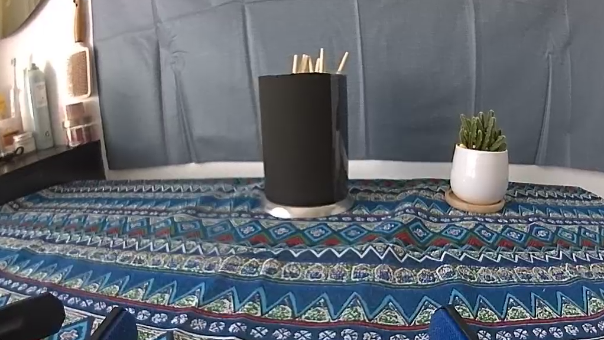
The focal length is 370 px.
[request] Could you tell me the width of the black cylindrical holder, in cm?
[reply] 10.0
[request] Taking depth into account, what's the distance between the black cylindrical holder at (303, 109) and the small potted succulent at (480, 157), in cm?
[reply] 21.7
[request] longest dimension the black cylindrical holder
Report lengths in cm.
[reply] 15.1
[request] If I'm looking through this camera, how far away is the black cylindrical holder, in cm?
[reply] 38.9
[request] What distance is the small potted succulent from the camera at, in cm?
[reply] 38.1
